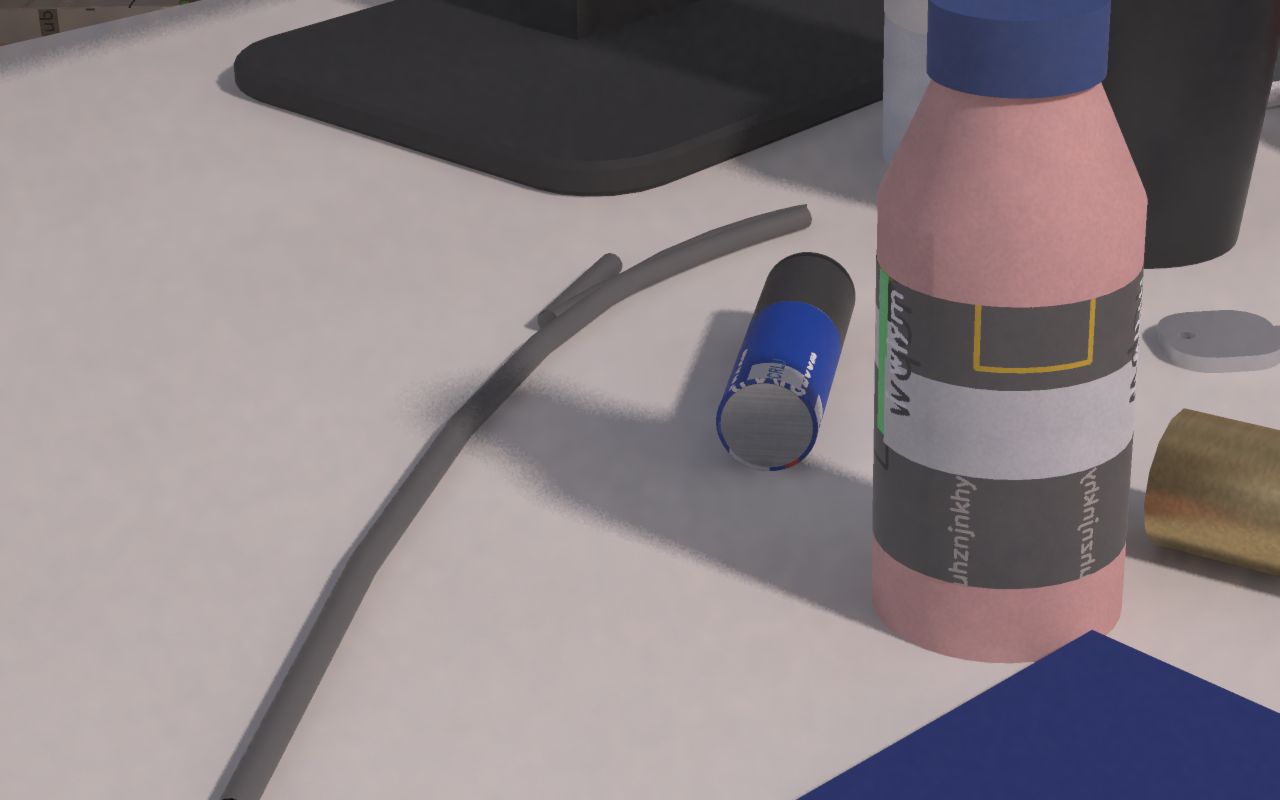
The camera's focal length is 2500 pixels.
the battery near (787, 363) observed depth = 51 centimeters
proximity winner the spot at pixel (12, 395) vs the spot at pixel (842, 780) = the spot at pixel (842, 780)
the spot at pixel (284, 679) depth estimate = 43 centimeters
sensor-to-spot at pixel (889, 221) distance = 42 centimeters
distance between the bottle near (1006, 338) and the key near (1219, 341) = 16 centimeters
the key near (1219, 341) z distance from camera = 56 centimeters
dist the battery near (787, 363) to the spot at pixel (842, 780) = 13 centimeters
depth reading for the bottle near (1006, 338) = 41 centimeters
